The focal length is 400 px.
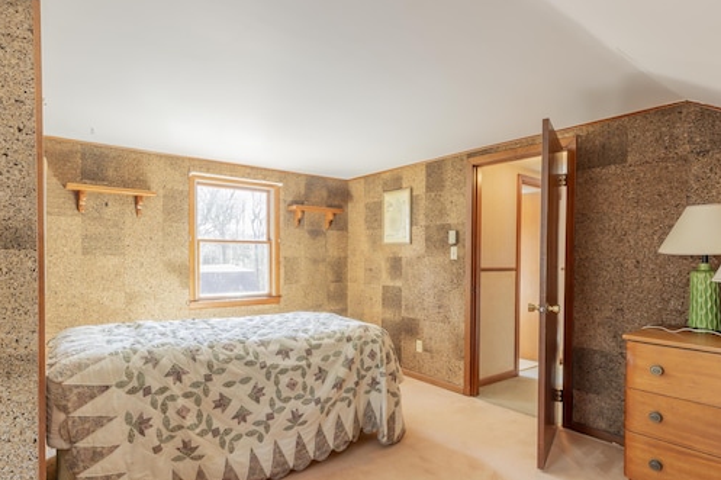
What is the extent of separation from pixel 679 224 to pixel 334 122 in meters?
2.14

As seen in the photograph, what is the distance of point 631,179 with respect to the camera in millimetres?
2715

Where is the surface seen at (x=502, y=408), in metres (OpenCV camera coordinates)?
(1.15, 1.37, 3.26)

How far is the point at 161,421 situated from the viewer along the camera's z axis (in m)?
1.83

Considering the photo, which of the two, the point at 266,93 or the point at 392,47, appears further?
the point at 266,93

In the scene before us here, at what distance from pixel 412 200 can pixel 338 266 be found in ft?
3.88

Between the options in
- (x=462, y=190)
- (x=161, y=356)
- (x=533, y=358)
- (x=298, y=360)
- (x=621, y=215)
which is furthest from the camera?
(x=533, y=358)

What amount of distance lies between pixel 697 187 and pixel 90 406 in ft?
11.1

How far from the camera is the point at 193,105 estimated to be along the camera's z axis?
2547 millimetres

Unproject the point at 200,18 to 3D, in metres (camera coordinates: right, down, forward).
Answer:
(-0.66, -0.90, 1.69)

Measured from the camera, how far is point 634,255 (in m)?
2.67

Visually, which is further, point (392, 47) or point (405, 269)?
point (405, 269)

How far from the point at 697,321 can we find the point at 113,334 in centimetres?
321

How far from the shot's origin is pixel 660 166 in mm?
2604

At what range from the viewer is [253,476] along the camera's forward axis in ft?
6.71

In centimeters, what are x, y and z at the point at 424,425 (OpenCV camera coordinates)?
(46, 135, 287)

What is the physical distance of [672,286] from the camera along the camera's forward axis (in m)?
2.52

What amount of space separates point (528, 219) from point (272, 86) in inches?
148

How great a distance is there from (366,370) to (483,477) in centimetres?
88

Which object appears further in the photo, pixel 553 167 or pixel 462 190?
pixel 462 190

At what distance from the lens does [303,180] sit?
4.42 metres

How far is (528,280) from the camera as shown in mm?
4874

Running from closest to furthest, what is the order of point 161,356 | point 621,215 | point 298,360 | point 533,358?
point 161,356 → point 298,360 → point 621,215 → point 533,358
